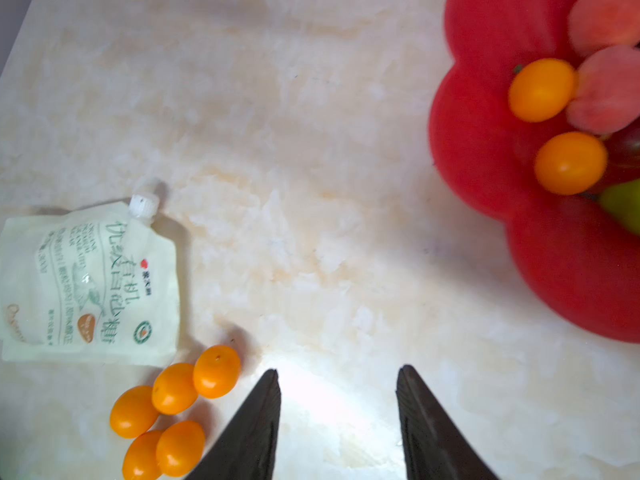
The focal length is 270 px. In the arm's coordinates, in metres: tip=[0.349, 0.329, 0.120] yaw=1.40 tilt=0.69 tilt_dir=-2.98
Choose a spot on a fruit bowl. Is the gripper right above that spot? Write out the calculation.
Fruit bowl: pixel (595, 271)
Spot straight below the gripper: (374, 330)
Offset right in the picture ≈ 0.121 m
Offset up in the picture ≈ 0.037 m
Picture right, in the arm's axes = (cos(yaw), sin(yaw)) = (cos(1.40), sin(1.40)) = (0.170, 0.985)
Picture up, in the arm's axes = (-sin(yaw), cos(yaw)) = (-0.985, 0.170)
Move = offset right × picture right + offset up × picture up = 0.121 × (0.170, 0.985) + 0.037 × (-0.985, 0.170) = (-0.016, 0.125) m
Goal = tip + move = (0.349, 0.329) + (-0.016, 0.125) = (0.333, 0.454) m
Length of the move = √((-0.016)² + 0.125²) = 0.126 m
Lined up (within 0.02 m)? 0.126 ≥ 0.02, so no
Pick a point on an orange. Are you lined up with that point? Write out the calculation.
Orange: pixel (174, 394)
Spot straight below the gripper: (374, 330)
Offset right in the picture ≈ -0.146 m
Offset up in the picture ≈ -0.043 m
Picture right, in the arm's axes = (cos(yaw), sin(yaw)) = (cos(1.40), sin(1.40)) = (0.170, 0.985)
Picture up, in the arm's axes = (-sin(yaw), cos(yaw)) = (-0.985, 0.170)
Move = offset right × picture right + offset up × picture up = -0.146 × (0.170, 0.985) + (-0.043) × (-0.985, 0.170) = (0.018, -0.151) m
Goal = tip + move = (0.349, 0.329) + (0.018, -0.151) = (0.367, 0.178) m
Length of the move = √(0.018² + (-0.151)²) = 0.152 m
Lined up (within 0.02 m)? 0.152 ≥ 0.02, so no
